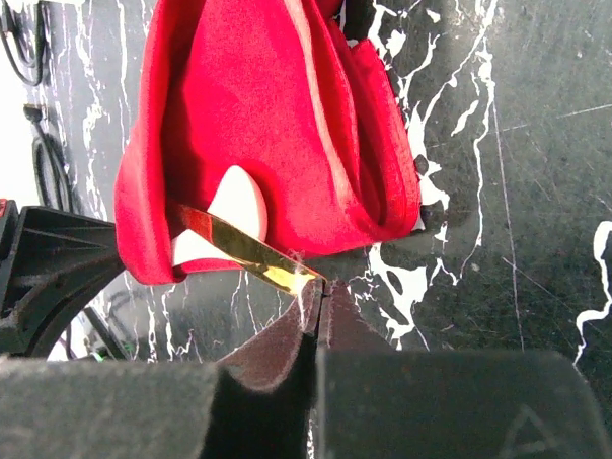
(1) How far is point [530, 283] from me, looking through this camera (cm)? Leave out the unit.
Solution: 12
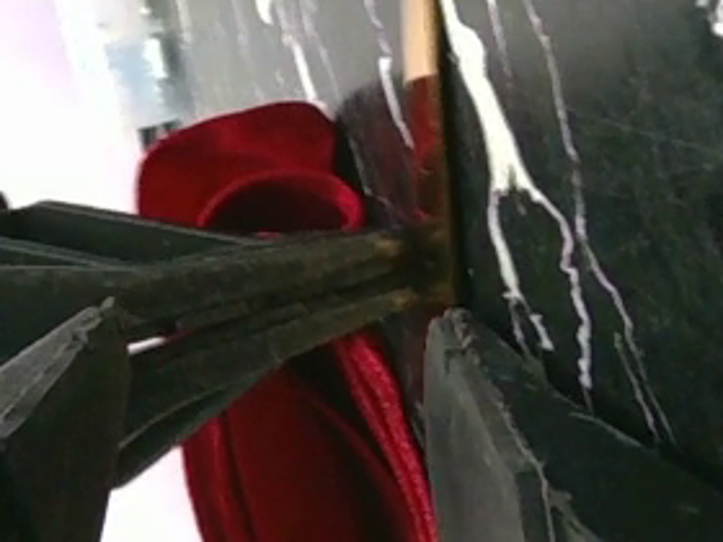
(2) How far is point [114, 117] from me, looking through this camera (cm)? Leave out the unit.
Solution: 54
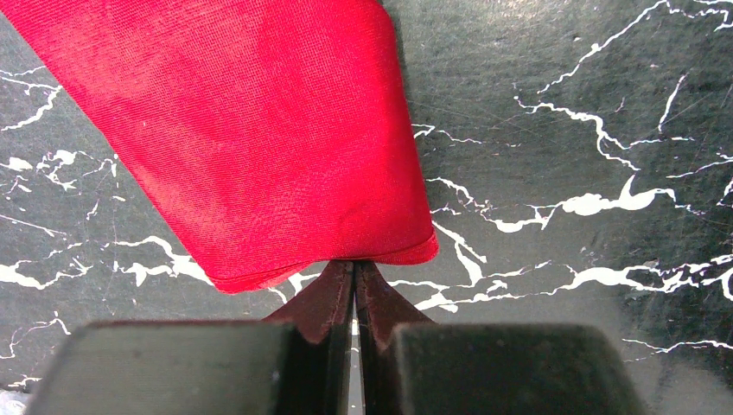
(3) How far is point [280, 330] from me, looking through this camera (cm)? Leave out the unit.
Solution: 3
